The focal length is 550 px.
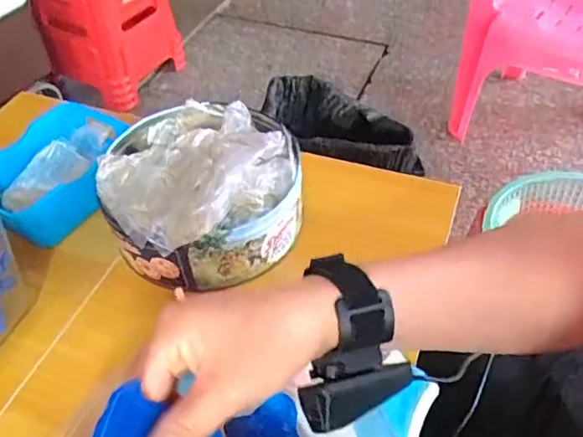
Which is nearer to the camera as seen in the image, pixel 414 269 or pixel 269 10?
pixel 414 269

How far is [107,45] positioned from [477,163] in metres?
0.916

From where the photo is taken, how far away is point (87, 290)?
0.507 metres

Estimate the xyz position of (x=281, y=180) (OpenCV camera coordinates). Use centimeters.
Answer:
(-0.9, -3.4, 49.3)

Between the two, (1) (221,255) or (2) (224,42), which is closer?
(1) (221,255)

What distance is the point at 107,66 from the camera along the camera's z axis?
1328 mm

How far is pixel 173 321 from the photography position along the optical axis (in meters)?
0.293

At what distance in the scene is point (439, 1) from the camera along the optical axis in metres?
1.723

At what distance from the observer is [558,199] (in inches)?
30.10

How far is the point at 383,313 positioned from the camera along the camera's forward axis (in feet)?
1.040

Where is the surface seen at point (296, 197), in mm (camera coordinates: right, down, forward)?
(5, -19, 506)

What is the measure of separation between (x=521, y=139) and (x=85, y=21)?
3.430 ft

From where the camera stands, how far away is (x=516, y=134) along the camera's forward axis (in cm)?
129.8

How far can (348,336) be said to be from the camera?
31.5 centimetres

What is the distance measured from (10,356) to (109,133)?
23.7cm

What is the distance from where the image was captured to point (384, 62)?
5.050 ft

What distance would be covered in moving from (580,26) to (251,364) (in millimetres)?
1145

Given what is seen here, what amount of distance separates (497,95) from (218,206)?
1.188 m

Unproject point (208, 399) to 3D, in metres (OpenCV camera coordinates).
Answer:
(-0.043, 0.093, 0.282)

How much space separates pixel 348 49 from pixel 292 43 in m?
0.172

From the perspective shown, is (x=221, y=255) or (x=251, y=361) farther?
(x=221, y=255)

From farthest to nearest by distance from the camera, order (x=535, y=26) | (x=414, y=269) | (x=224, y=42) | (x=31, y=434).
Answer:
(x=224, y=42) > (x=535, y=26) > (x=31, y=434) > (x=414, y=269)

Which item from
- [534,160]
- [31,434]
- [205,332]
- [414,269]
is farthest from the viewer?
[534,160]
